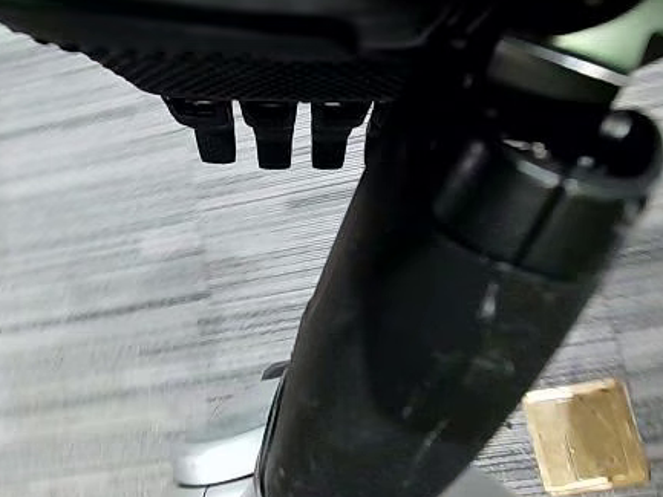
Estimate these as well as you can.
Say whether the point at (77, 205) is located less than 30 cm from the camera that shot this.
No.
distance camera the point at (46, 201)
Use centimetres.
65.9 cm.
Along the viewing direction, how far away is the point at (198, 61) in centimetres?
7.0 cm.
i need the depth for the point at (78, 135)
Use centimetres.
67.0 cm.
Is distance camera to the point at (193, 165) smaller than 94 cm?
Yes.
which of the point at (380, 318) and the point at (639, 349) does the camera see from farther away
The point at (639, 349).
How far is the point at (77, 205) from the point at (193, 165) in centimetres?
18.0 cm.
